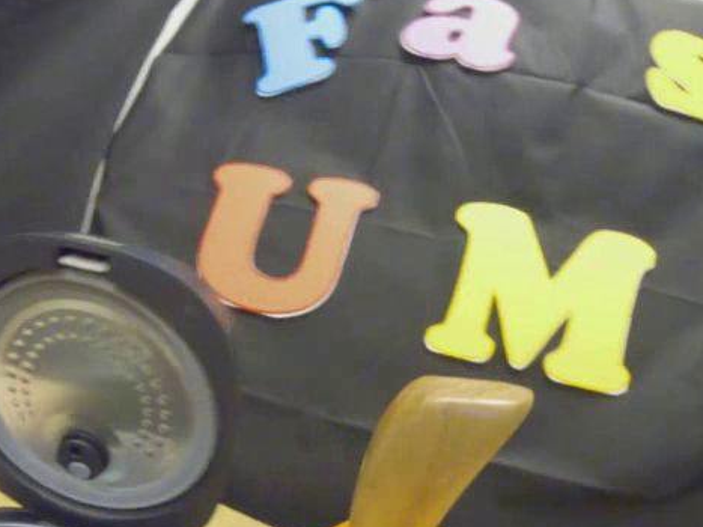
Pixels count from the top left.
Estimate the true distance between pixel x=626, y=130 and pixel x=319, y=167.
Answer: 0.606 m
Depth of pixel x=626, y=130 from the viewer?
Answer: 0.806 m
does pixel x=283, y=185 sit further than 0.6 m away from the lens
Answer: Yes
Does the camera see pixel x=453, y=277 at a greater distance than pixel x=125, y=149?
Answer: No
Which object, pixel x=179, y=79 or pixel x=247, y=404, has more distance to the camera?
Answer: Pixel x=179, y=79
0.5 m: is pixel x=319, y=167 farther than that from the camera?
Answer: Yes
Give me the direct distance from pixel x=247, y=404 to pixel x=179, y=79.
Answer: 0.827 m
